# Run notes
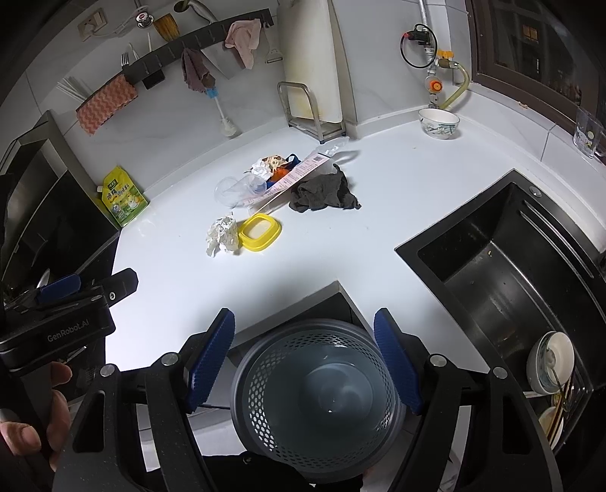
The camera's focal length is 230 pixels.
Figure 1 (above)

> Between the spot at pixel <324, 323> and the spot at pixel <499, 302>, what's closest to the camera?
the spot at pixel <324, 323>
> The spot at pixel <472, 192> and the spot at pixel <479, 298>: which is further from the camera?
I think the spot at pixel <479, 298>.
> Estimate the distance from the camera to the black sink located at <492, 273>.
I'd estimate 44.8 cm.
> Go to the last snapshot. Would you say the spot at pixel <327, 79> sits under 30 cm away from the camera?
No.
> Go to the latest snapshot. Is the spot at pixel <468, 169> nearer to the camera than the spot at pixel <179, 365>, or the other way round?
Closer: the spot at pixel <179, 365>
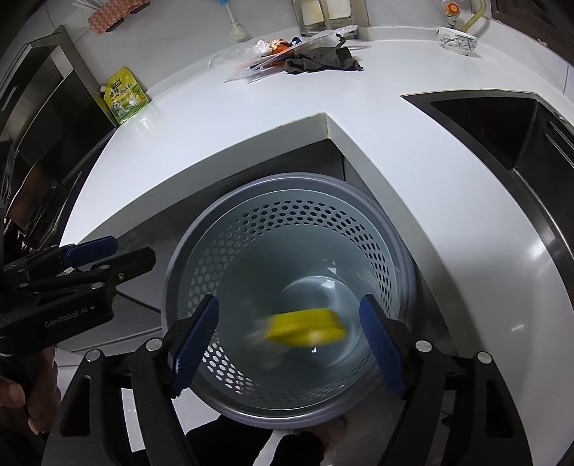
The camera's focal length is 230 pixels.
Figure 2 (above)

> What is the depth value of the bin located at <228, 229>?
Approximately 30.0 cm.
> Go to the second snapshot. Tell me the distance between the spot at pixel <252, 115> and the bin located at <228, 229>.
~15.0 cm
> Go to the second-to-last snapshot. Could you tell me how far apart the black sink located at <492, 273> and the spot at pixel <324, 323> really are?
I get 46.0 cm.
